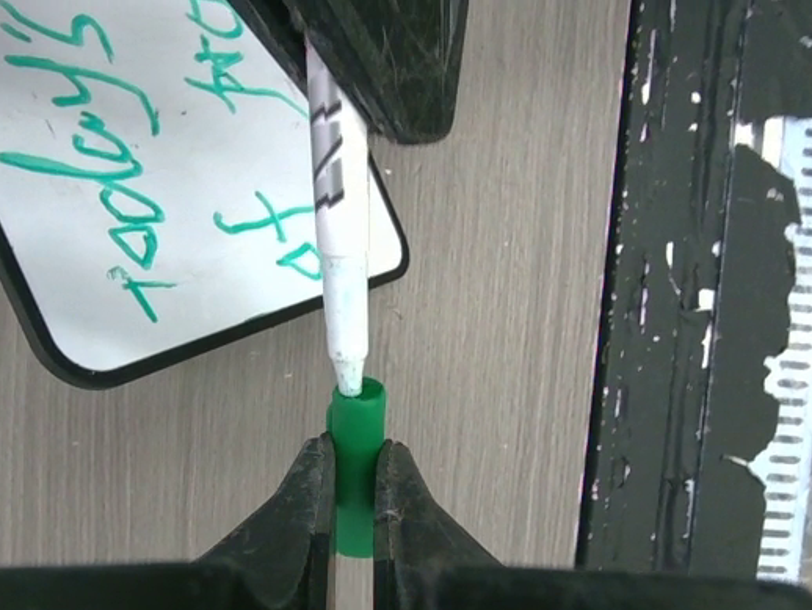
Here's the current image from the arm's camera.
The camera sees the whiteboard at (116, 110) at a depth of 24.5 cm.
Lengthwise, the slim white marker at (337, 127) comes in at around 5.7 cm.
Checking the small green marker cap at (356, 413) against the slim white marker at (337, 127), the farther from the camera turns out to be the small green marker cap.
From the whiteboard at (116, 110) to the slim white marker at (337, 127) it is 16.7 cm.
